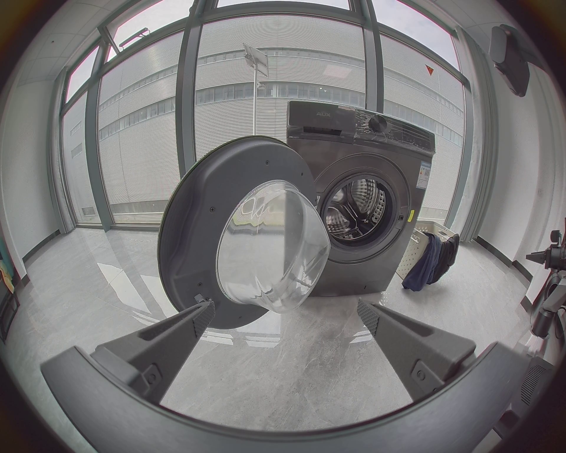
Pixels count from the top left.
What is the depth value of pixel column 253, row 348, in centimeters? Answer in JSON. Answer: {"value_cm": 50.6}
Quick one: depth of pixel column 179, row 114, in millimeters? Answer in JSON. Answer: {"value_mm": 851}
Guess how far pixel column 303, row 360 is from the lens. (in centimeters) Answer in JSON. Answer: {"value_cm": 46.3}
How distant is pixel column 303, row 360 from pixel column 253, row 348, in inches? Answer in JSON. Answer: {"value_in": 7.9}
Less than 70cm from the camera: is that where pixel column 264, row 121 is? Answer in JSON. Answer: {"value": false}
